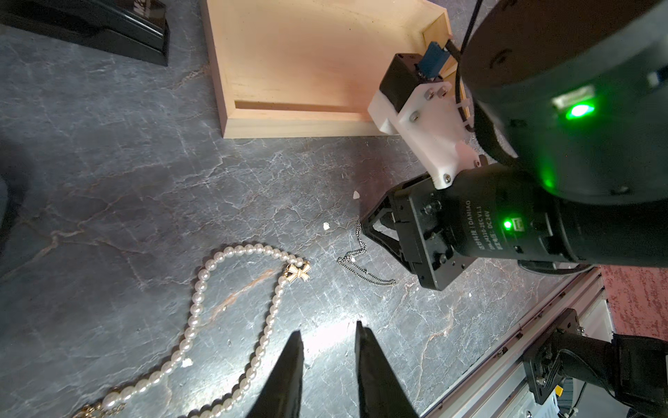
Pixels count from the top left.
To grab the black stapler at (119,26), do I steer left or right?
Left
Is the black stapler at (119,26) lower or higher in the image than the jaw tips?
Higher
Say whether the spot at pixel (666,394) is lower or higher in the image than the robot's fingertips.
Lower
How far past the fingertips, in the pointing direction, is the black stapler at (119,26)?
119 mm
